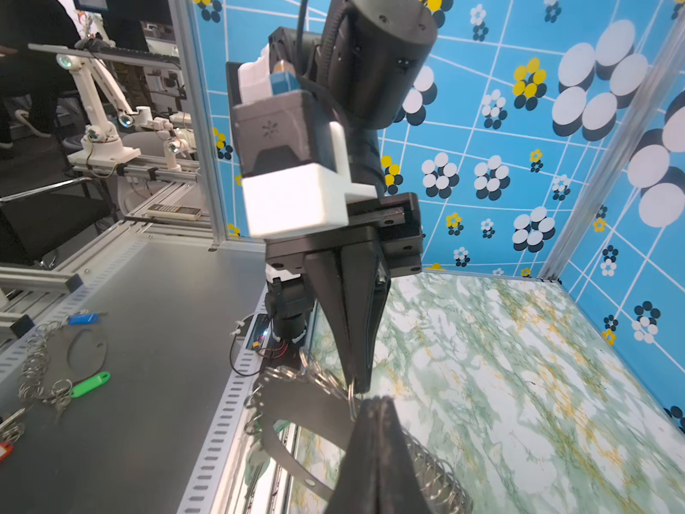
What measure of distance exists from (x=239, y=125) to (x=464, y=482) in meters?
0.527

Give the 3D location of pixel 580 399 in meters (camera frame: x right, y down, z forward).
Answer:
(0.469, 0.264, 0.527)

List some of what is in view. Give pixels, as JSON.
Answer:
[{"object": "keyring", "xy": [294, 411]}]

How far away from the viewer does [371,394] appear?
1.712ft

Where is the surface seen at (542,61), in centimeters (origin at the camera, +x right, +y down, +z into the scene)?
(44.8, -41.3, 59.0)

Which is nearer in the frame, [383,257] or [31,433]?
[383,257]

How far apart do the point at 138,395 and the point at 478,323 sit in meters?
0.677

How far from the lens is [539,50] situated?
581 mm

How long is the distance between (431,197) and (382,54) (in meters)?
0.662

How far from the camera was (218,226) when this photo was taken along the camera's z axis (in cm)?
83.0

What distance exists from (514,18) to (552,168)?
35.7cm

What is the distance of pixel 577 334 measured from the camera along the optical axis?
2.162 ft

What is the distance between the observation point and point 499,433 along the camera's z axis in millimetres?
477

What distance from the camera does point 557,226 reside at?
80.0 cm

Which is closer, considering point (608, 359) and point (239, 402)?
point (239, 402)

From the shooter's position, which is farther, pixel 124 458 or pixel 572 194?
pixel 572 194

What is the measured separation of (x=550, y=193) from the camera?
29.55 inches

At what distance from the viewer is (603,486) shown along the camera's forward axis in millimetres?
416
